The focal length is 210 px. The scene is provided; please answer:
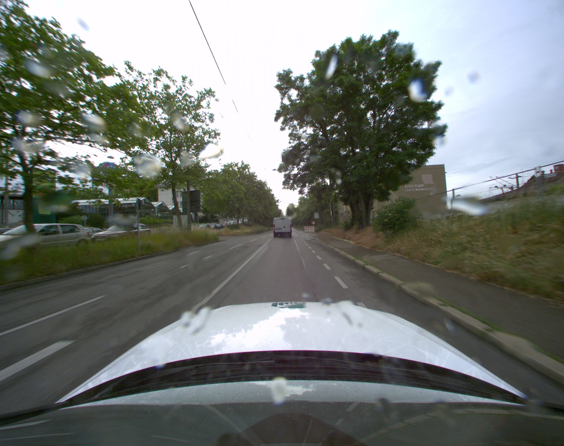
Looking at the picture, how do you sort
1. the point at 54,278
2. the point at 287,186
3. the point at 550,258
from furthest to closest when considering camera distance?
the point at 287,186 > the point at 54,278 > the point at 550,258

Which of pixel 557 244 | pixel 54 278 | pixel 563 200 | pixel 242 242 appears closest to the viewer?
pixel 557 244

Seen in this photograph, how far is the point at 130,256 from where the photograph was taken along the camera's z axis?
1038 centimetres

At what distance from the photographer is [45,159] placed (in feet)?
28.1

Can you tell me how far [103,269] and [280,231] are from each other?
51.6ft

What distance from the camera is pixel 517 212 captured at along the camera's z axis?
5785 millimetres

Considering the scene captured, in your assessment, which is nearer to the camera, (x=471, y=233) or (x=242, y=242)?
(x=471, y=233)

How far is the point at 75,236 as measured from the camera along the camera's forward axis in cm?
1054

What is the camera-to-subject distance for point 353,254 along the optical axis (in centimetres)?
902

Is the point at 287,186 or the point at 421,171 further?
the point at 421,171

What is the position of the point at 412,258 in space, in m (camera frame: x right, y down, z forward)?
(4.32, 1.26, 7.24)

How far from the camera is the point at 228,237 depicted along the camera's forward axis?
88.6 ft

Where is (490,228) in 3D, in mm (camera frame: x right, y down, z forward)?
(5714, 176, 5882)

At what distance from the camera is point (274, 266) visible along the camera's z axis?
7613mm

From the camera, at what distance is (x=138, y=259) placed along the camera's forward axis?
34.7 feet

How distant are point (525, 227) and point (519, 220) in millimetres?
692

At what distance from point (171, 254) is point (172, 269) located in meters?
4.87

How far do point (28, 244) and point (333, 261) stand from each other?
10909 millimetres

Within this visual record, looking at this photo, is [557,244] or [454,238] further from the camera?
[454,238]

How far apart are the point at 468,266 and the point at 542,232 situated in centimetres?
186

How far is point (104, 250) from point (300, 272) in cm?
896

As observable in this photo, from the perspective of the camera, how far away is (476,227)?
694 cm

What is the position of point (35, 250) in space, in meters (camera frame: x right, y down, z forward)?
(-8.92, 0.99, 7.52)
